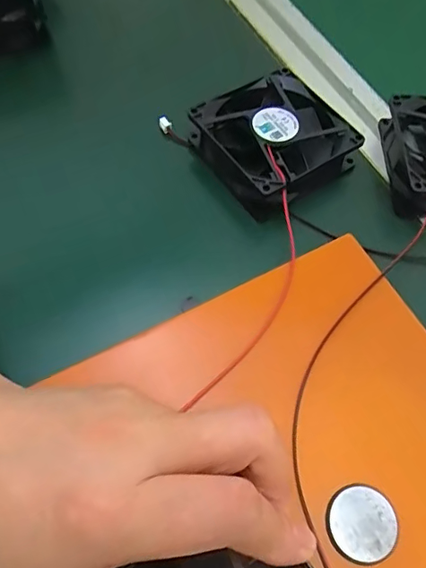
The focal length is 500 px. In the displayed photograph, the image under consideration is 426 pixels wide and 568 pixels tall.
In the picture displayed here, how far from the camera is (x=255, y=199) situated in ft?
0.96

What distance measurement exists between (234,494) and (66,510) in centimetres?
4.9

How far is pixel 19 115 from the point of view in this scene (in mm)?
405

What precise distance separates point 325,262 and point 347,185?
9.1cm

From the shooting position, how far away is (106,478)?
15.2cm

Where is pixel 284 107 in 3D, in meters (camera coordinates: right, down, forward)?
(0.045, -0.111, 0.307)

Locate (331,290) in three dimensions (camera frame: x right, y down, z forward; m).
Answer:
(0.061, 0.003, 0.253)

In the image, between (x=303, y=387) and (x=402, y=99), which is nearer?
(x=303, y=387)

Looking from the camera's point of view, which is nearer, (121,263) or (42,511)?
(42,511)

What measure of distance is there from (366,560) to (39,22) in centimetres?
38.3

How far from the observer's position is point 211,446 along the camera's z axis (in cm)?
16.5

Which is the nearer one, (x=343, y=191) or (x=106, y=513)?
(x=106, y=513)

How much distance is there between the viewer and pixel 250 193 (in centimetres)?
29.5

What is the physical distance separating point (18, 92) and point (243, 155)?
200 millimetres

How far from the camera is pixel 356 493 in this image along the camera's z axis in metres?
0.21

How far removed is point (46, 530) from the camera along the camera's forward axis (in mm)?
151

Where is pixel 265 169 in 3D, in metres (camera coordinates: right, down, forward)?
(0.031, -0.068, 0.291)

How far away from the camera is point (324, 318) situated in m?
0.24

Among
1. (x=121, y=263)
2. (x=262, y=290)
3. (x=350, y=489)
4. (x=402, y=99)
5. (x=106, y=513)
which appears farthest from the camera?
(x=121, y=263)

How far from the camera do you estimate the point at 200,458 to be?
0.16 metres

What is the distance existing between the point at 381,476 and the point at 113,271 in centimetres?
41.8

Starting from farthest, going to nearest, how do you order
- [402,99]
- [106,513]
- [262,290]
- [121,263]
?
[121,263] → [402,99] → [262,290] → [106,513]

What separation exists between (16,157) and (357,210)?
30.0cm
